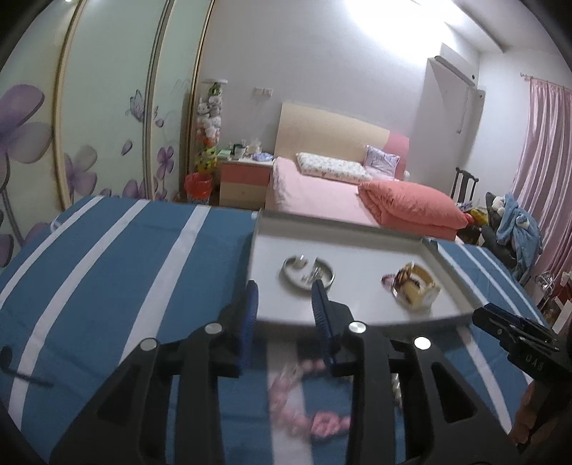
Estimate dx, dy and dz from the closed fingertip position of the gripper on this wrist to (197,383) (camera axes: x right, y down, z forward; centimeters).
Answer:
(-2.5, 0.9, -8.2)

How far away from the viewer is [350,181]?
70.86 inches

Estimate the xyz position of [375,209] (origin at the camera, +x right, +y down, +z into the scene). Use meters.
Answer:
(0.587, -0.154, 1.343)

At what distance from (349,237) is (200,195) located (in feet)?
5.589

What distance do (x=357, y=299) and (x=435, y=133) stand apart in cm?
289.6

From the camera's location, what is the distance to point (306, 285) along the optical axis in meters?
0.257

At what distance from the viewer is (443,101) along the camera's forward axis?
1.862 m

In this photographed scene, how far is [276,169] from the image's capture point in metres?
1.817

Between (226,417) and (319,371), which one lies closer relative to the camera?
(226,417)

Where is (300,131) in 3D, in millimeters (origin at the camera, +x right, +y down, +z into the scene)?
(140, -991, 1970)

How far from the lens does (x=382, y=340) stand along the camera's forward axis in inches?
2.65

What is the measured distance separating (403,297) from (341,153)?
6.852 feet

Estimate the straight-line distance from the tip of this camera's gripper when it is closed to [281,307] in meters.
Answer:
0.105

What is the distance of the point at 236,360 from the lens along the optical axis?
6.6cm

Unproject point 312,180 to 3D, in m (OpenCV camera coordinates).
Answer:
(0.210, -0.421, 1.695)

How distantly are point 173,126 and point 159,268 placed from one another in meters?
1.744

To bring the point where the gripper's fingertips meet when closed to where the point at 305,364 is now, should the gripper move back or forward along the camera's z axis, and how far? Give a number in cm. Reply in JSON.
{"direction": "forward", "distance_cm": 3.7}

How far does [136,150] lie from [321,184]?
1346 mm

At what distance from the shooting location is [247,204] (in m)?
2.008

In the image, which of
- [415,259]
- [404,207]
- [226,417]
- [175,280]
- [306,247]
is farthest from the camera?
[404,207]

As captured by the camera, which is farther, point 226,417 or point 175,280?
point 175,280

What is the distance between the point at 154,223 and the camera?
0.315 metres

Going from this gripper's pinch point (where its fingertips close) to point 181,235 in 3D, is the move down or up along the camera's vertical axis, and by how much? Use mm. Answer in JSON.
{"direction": "up", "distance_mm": 31}

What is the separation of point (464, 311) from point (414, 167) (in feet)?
8.583

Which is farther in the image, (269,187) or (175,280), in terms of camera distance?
(269,187)

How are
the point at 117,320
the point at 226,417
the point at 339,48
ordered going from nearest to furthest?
the point at 226,417 → the point at 117,320 → the point at 339,48

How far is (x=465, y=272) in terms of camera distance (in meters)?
0.356
